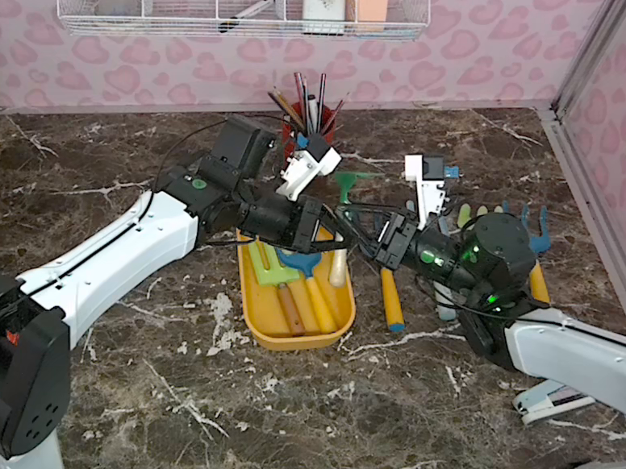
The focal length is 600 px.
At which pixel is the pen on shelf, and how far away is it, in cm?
(267, 2), 100.7 cm
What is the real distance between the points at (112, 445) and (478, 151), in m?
0.822
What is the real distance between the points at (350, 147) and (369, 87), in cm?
15.7
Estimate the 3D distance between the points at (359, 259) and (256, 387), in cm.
27.3
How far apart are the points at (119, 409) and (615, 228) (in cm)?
91.3
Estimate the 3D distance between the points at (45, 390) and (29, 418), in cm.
2.4
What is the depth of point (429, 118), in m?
1.216
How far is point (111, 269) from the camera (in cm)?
52.5
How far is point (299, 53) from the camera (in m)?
1.179
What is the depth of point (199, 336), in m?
0.925
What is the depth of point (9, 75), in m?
1.212
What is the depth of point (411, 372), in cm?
89.2
